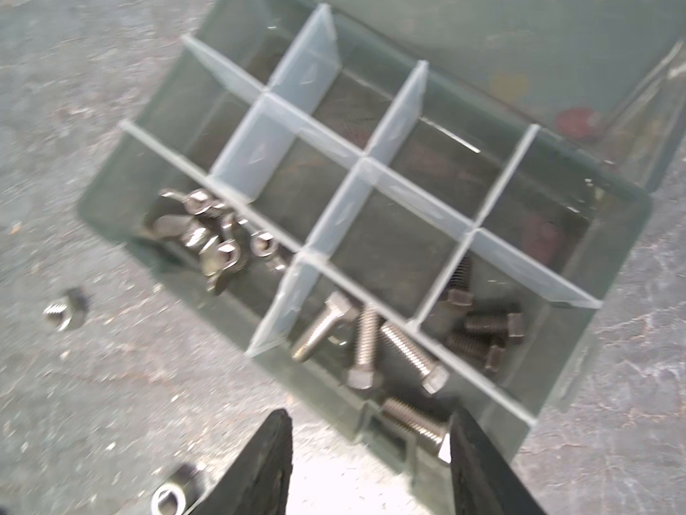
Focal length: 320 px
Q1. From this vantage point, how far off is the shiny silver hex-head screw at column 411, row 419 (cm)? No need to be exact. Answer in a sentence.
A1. The depth of the shiny silver hex-head screw at column 411, row 419 is 20 cm.

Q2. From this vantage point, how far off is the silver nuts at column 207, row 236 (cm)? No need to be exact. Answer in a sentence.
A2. The depth of the silver nuts at column 207, row 236 is 24 cm.

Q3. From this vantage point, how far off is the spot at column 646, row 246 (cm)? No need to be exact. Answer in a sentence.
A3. The depth of the spot at column 646, row 246 is 20 cm.

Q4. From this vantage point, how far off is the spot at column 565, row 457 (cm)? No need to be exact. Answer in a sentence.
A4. The depth of the spot at column 565, row 457 is 20 cm.

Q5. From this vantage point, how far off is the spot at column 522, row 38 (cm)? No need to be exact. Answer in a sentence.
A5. The depth of the spot at column 522, row 38 is 23 cm.

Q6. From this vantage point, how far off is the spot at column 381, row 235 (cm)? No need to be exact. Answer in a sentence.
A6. The depth of the spot at column 381, row 235 is 23 cm.

